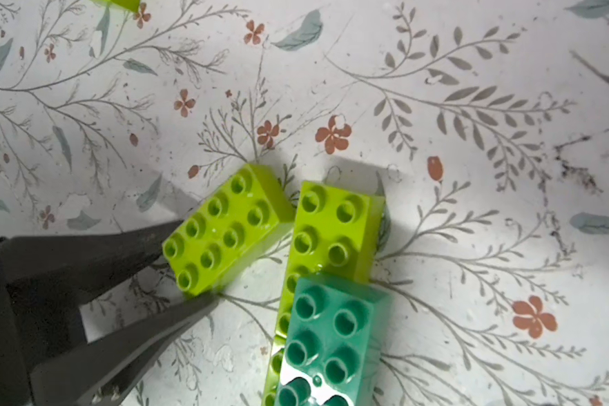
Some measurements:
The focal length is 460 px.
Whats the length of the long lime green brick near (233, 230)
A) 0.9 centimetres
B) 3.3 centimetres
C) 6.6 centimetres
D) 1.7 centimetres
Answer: C)
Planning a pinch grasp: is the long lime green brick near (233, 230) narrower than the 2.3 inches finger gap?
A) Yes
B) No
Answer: A)
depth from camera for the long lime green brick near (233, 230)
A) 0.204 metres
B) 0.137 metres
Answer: A)
